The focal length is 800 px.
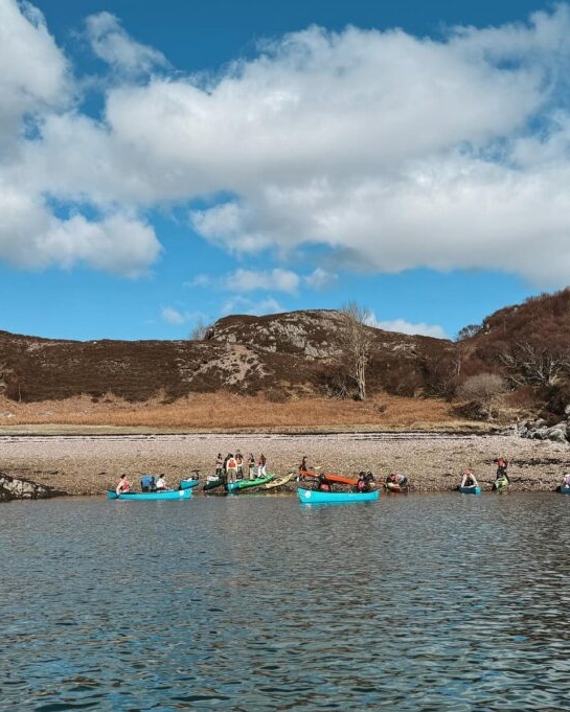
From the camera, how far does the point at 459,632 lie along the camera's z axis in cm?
1494

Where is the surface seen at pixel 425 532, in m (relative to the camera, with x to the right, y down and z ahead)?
(5.23, 6.64, 29.43)

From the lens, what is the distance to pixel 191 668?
12928mm

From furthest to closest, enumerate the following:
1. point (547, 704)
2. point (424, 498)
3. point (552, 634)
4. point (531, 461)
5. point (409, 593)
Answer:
point (531, 461) → point (424, 498) → point (409, 593) → point (552, 634) → point (547, 704)

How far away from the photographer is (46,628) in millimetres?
15687

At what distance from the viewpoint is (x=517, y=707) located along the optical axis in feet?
36.0

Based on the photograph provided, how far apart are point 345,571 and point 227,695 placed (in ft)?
34.8

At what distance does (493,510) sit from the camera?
1427 inches

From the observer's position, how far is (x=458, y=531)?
1159 inches

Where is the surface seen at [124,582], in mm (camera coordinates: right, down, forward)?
(-4125, 5876, 20334)

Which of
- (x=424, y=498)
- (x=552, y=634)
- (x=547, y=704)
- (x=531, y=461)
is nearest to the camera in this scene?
(x=547, y=704)

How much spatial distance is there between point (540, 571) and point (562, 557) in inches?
95.6

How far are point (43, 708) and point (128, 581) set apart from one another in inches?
367

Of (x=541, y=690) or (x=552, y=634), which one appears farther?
(x=552, y=634)

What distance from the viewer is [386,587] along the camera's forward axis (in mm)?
19535

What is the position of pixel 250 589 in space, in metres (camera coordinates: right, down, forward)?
(-0.85, 5.78, 19.45)

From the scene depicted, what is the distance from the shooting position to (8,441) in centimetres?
6647

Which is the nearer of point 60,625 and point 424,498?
point 60,625

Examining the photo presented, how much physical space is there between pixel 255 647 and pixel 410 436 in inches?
2325

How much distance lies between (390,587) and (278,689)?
8.16 meters

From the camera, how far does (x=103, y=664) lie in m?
13.2

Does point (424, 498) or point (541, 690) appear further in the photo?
point (424, 498)

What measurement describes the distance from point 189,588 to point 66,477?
3459 centimetres
